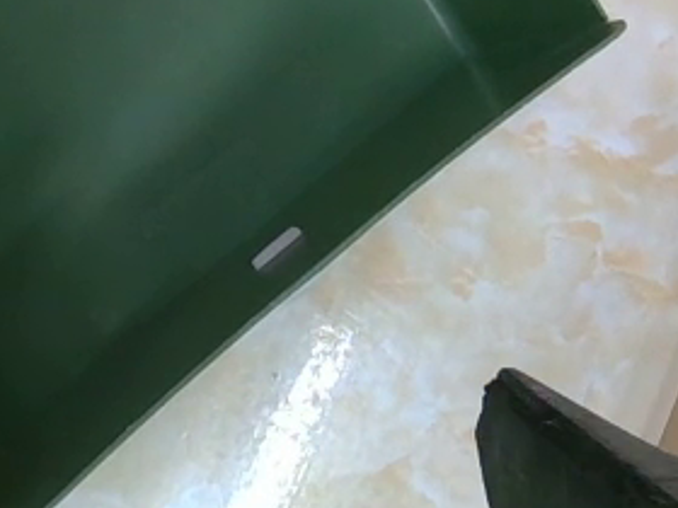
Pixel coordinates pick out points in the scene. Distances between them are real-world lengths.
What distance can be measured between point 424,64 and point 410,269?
0.060 meters

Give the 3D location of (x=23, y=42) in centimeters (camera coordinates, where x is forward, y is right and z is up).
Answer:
(23.8, -8.2, 5.5)

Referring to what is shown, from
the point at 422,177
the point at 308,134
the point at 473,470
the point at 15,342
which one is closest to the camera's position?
the point at 422,177

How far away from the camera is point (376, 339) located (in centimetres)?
28.5

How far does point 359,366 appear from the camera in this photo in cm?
28.3

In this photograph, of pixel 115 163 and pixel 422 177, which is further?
pixel 115 163

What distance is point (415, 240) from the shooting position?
0.287 m

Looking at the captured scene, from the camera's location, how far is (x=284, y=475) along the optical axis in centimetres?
27.7

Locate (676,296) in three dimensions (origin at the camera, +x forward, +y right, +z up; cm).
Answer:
(32.3, 10.7, -1.4)

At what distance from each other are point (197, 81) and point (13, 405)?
0.101 metres

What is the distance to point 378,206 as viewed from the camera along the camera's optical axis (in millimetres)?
213

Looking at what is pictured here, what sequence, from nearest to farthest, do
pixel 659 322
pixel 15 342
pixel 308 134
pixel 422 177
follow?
pixel 422 177 < pixel 15 342 < pixel 308 134 < pixel 659 322

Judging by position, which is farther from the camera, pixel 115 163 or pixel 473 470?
pixel 473 470

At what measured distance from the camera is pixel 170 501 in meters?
0.265

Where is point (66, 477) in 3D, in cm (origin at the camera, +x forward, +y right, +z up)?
(19.0, -5.6, -4.7)

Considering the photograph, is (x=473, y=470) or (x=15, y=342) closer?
(x=15, y=342)

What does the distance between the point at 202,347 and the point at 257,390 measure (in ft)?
0.229

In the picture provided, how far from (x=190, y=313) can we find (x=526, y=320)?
11.5 centimetres

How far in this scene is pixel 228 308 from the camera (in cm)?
21.8

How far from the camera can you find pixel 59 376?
9.71 inches

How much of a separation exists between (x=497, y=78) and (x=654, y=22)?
0.219 feet

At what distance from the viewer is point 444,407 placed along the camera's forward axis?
295 millimetres

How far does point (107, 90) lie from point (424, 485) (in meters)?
0.151
